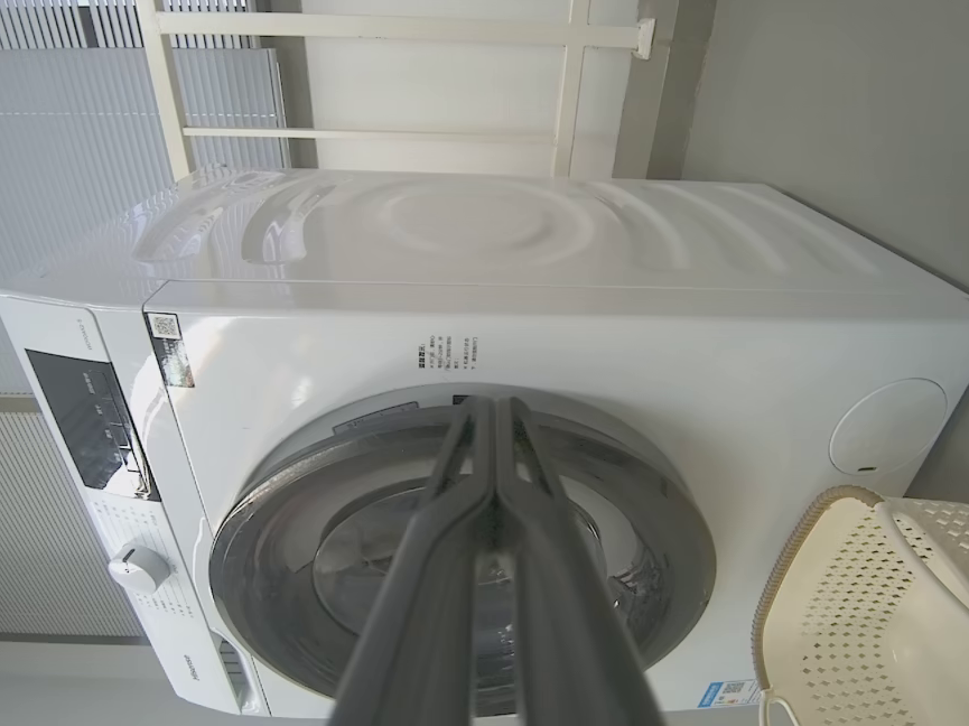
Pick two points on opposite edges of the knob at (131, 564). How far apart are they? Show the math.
Real span ≈ 5.3 cm
Endpoints: (114, 554), (163, 583)
Apparent span = √((163 − 114)² + (583 − 554)²) = 57 px
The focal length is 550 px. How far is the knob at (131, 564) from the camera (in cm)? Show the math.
Distance from the camera = focal length × real span ÷ apparent span = 550 × 5.3 ÷ 57 = 51.1 cm
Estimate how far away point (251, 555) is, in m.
0.453
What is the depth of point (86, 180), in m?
1.182
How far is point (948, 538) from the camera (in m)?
0.369
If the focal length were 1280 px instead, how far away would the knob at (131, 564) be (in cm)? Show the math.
Distance from the camera = focal length × real span ÷ apparent span = 1280 × 5.3 ÷ 57 = 119.0 cm
